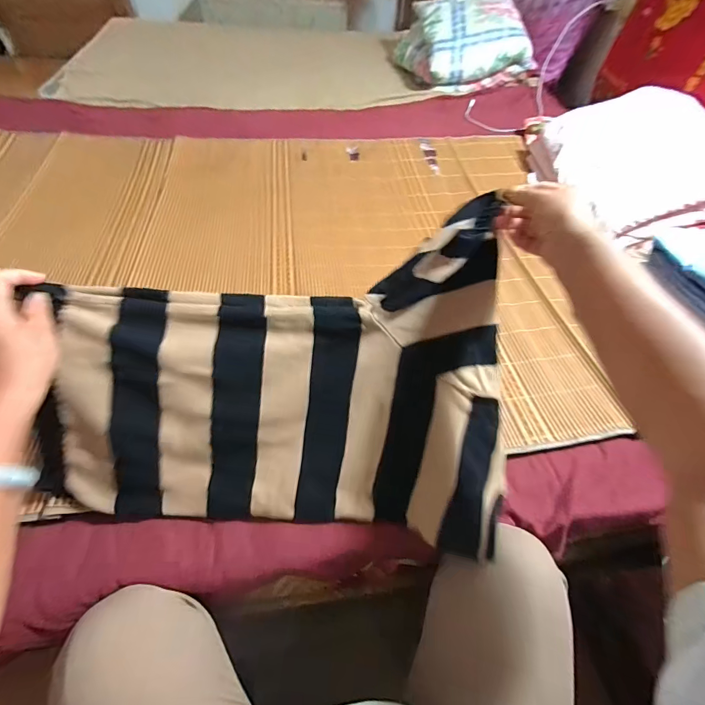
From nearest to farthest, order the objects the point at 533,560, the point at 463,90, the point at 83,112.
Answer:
the point at 533,560 → the point at 83,112 → the point at 463,90

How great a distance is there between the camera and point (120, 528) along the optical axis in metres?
0.441

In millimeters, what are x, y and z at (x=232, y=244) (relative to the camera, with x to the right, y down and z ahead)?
(-251, -225, 770)

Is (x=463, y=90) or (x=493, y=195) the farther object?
(x=463, y=90)

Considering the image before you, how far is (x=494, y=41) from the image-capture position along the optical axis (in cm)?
119.3

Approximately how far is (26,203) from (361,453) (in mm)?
838

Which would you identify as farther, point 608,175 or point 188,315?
point 608,175

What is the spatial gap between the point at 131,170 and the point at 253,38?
1.254m

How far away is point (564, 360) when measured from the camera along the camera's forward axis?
61.1 centimetres

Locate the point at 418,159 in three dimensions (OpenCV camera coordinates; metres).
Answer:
(0.188, -0.544, 1.022)

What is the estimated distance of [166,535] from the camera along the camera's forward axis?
43.7 cm

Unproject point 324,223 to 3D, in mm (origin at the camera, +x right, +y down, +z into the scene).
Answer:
(-63, -299, 848)

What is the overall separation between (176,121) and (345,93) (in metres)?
0.619

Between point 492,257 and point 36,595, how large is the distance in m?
0.641

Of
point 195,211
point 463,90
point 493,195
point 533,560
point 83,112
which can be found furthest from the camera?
point 463,90

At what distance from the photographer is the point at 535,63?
1341mm

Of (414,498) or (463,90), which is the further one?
(463,90)

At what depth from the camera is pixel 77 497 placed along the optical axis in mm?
421

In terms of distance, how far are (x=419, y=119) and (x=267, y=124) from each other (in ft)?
1.668

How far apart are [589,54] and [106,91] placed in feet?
5.521

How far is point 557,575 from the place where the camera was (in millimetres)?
417

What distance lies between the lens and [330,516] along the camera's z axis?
448mm

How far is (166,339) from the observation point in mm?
406
